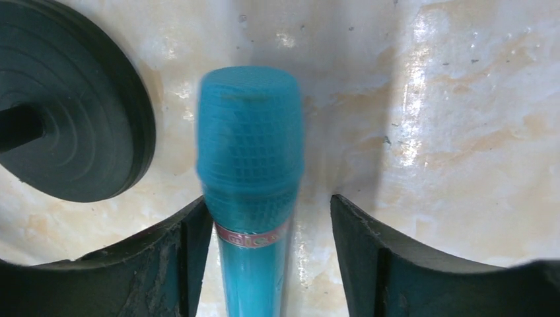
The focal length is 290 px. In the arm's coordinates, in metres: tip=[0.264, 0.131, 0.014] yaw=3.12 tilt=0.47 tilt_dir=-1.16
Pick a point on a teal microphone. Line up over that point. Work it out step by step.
Teal microphone: at (249, 128)
Going straight down, the gripper lands at: (272, 199)
Gap right in the picture ≈ -0.002 m
Gap up in the picture ≈ 0.048 m
Picture right, in the arm's axes = (cos(yaw), sin(yaw)) = (cos(3.12), sin(3.12)) = (-1.000, 0.022)
Picture up, in the arm's axes = (-sin(yaw), cos(yaw)) = (-0.022, -1.000)
Move = gap right × picture right + gap up × picture up = -0.002 × (-1.000, 0.022) + 0.048 × (-0.022, -1.000) = (0.001, -0.048) m
New position = tip + move = (0.264, 0.131) + (0.001, -0.048) = (0.265, 0.083) m
Distance to move = √(0.001² + (-0.048)²) = 0.048 m
Lined up to begin with (within 0.02 m)? 0.048 ≥ 0.02, so no
